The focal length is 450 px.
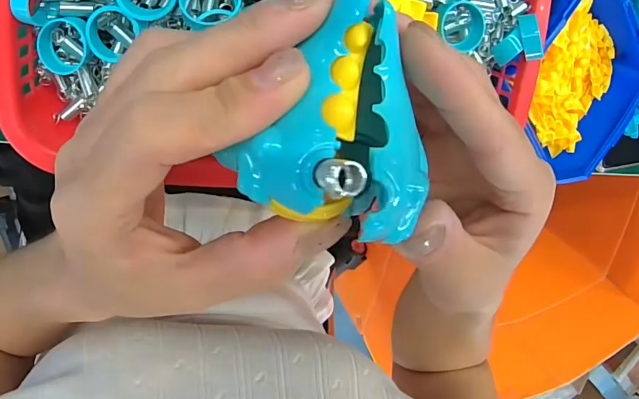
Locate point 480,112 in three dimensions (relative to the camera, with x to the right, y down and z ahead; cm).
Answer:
(4.6, -2.3, 11.8)

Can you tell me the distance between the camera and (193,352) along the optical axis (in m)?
0.208

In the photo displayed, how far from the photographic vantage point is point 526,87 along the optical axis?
244mm

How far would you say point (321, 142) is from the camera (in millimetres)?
104

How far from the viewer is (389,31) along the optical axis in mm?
104

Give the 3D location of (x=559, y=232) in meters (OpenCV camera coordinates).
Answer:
(0.625, 0.102, 1.030)

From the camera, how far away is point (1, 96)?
15.7 centimetres

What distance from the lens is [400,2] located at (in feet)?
0.620

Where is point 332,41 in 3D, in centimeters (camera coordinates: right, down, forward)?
(0.4, -4.0, 10.9)

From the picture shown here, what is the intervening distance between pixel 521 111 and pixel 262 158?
201mm

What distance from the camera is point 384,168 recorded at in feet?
0.336

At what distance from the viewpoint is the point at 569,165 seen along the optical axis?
0.321 metres

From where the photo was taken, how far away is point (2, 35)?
0.464 ft
